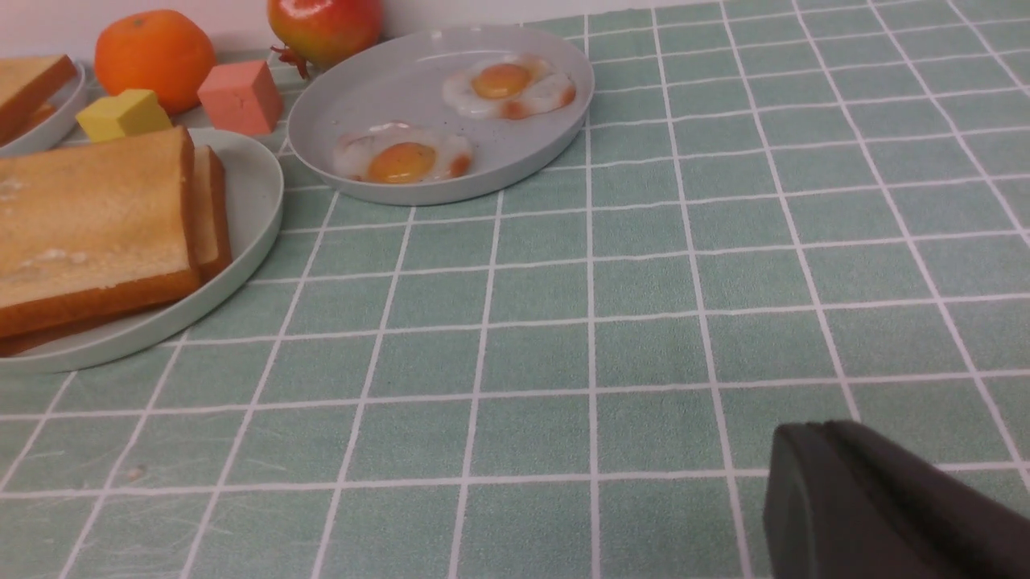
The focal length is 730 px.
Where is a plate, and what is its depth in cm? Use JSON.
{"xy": [381, 89], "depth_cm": 49.8}
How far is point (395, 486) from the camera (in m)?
0.274
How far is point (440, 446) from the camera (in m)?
0.284
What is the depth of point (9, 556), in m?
0.274
